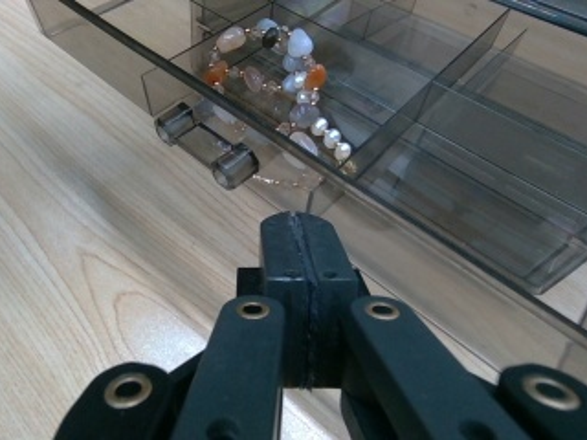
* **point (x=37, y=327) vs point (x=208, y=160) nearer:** Point (x=208, y=160)
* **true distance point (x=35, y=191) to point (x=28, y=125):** 53 millimetres
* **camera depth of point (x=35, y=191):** 190 millimetres
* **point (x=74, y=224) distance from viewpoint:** 181 millimetres
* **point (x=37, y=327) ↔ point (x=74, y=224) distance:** 52 millimetres
